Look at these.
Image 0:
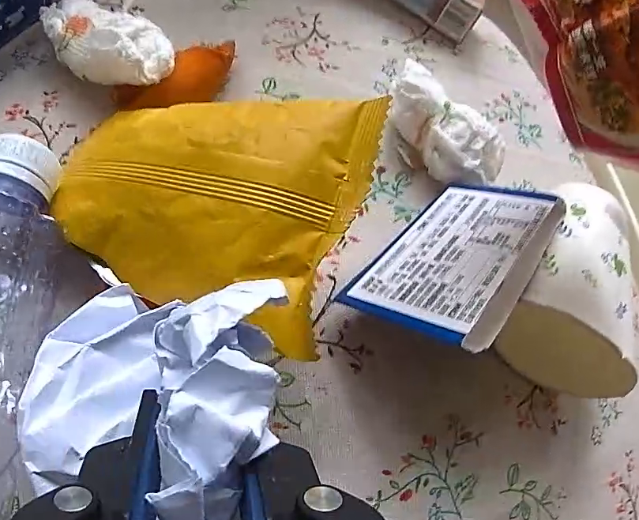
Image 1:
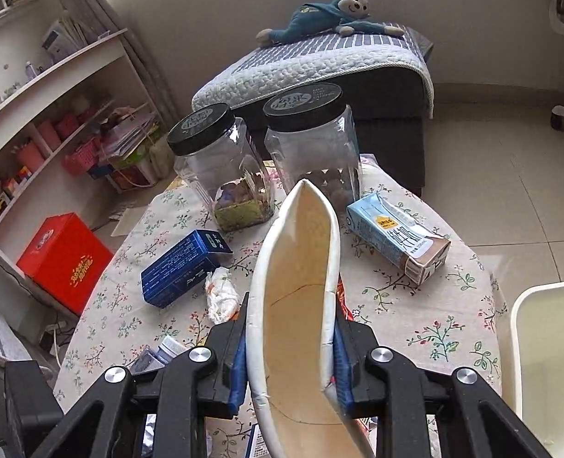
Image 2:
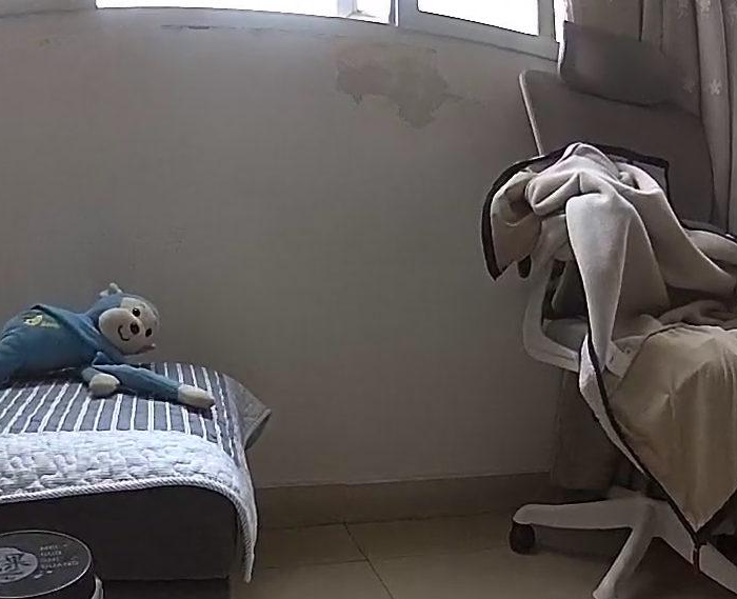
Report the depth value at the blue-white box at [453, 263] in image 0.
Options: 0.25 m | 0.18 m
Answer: 0.18 m
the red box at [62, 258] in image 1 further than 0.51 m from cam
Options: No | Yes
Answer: Yes
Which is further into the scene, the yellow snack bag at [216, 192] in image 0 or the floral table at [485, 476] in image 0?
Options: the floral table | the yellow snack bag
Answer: the floral table
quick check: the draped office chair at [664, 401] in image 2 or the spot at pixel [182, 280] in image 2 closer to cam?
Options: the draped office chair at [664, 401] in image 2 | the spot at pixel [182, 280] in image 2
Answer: the draped office chair at [664, 401] in image 2
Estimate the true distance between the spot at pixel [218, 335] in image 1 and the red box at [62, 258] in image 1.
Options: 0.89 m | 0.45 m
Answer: 0.89 m
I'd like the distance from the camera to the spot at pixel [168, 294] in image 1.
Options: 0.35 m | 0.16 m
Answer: 0.35 m
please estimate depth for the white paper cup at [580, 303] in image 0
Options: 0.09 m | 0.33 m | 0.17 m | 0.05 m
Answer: 0.17 m
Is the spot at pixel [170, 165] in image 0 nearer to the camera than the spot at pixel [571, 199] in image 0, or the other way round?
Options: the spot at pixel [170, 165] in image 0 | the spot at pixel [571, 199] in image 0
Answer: the spot at pixel [170, 165] in image 0
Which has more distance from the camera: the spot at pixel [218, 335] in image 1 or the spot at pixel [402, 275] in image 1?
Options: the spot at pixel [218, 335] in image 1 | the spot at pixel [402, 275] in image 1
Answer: the spot at pixel [402, 275] in image 1
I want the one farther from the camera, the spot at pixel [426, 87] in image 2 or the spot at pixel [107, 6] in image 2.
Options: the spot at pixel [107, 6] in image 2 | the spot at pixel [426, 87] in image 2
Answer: the spot at pixel [426, 87] in image 2
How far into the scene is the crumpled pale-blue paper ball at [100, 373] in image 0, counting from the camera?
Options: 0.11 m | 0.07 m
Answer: 0.11 m
